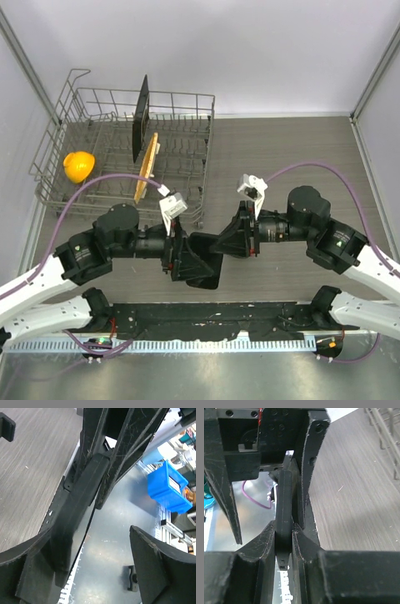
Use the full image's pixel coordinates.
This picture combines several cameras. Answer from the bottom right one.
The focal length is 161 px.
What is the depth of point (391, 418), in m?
0.503
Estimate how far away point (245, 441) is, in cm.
16.1
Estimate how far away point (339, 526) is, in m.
0.432
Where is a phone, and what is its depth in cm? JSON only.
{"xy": [285, 502], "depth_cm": 12.6}
